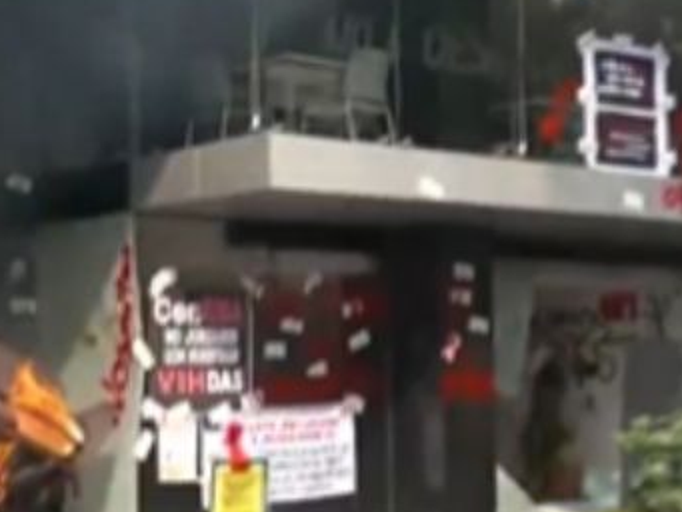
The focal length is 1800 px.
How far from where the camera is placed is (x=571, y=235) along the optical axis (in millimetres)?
15623

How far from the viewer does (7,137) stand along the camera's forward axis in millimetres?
11830

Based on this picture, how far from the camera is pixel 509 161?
43.0ft

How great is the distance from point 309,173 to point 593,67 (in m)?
4.11

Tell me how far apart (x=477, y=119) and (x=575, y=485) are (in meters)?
3.86

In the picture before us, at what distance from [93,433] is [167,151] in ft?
6.60

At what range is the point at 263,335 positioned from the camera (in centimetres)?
1332

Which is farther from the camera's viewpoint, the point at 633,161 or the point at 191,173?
the point at 633,161

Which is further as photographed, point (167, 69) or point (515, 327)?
point (515, 327)

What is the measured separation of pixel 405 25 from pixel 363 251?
5.80 ft

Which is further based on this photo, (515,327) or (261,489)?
(515,327)

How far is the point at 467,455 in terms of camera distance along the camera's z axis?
1401 cm

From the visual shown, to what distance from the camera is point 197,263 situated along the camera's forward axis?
12842 millimetres

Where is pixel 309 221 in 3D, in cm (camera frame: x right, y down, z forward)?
(-24, -26, 1353)

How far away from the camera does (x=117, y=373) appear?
12.3 m

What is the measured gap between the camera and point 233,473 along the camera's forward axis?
504 inches

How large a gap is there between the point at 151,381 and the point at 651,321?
6213mm

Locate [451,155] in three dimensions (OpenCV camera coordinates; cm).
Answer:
(76, -70, 1253)

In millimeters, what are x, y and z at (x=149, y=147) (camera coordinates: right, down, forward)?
(-1312, -746, 12264)

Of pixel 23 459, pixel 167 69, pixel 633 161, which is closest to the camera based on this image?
pixel 23 459

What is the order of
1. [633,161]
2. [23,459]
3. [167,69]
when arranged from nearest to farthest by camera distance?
[23,459]
[167,69]
[633,161]

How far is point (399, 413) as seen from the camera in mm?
14237

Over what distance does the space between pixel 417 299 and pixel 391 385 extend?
0.76 metres
